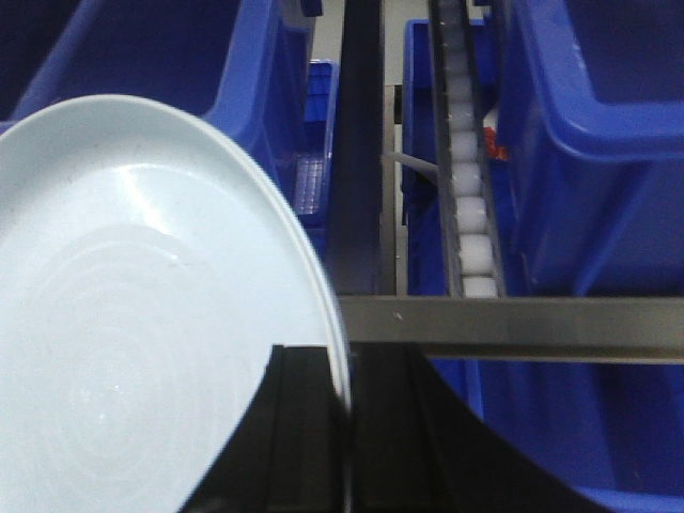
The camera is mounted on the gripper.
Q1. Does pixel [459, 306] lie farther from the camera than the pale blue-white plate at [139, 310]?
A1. Yes.

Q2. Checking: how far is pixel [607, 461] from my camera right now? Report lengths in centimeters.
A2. About 78.1 cm.

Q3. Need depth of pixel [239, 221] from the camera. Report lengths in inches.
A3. Looks like 5.5 in.

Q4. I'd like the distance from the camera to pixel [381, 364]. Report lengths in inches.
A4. Somewhere near 4.1 in.

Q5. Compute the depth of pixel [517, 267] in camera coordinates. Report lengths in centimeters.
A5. Roughly 38.3 cm.

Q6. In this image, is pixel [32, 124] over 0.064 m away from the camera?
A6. Yes.

